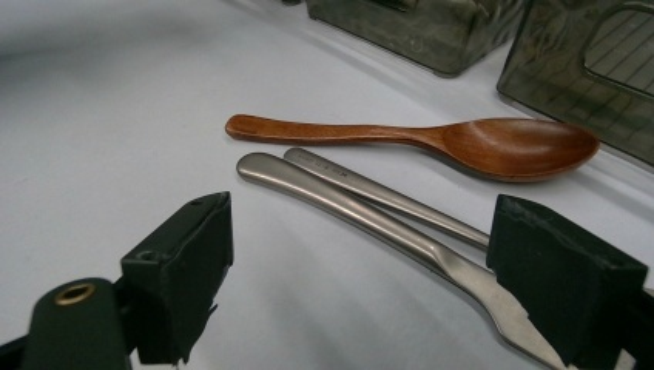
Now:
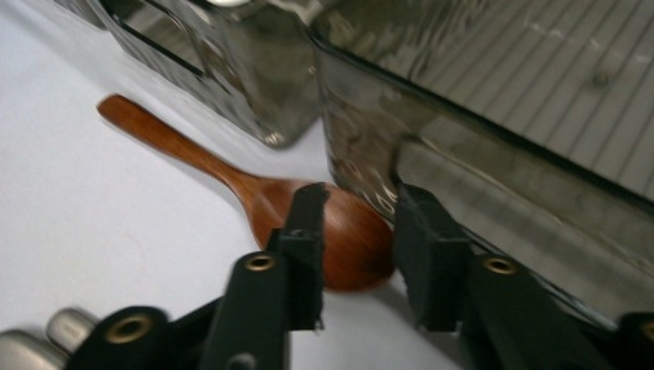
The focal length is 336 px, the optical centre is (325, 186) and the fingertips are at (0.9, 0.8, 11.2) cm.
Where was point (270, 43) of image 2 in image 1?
out of view
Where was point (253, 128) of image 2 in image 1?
[429, 57]
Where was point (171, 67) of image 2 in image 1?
[364, 17]
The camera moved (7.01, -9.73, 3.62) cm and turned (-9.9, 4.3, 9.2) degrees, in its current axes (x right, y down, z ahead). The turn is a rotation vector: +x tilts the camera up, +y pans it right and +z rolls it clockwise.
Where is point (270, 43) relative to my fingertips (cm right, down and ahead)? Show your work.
In image 1: out of view, so can't triangulate
Estimated depth ≈ 11.8 cm
Right of the camera = (x - centre x) * depth / focal length = (270 - 325) * 11.8 / 336 = -1.9 cm
Down from the camera = (y - centre y) * depth / focal length = (43 - 186) * 11.8 / 336 = -5.0 cm
From the fingertips = (right, down, depth) - fingertips = (-1.9, -5.0, 11.8) - (0.9, 0.8, 11.2) = (-2.8, -5.8, 0.6) cm
Is that point where the fingertips would close? no
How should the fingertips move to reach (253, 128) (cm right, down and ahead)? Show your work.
In image 1: (429, 57)
Lens distortion: small
Corrected for the turn = (429, 57) rotated by (9.9, -4.3, -9.2) degrees = (382, -26)
Shift in y = -26 - 128 = -154 px
Pixels from centre = -26 - 186 = -212 px
Depth = (focal length * move down - pixels from centre * move ahead) / shift = (336 * (-9.73) - (-212) * 3.62) / (-154) = (-3269.28 - (-767.44)) / (-154) = -2501.84 / (-154) = 16.2 cm
Right of the camera = (x - centre x) * depth / focal length = (253 - 325) * 16.2 / 336 = -3.5 cm
Down from the camera = (y - centre y) * depth / focal length = (128 - 186) * 16.2 / 336 = -2.8 cm
From the fingertips = (right, down, depth) - fingertips = (-3.5, -2.8, 16.2) - (0.9, 0.8, 11.2) = (-4.4, -3.6, 5.0) cm
Is that point where the fingertips would close? no
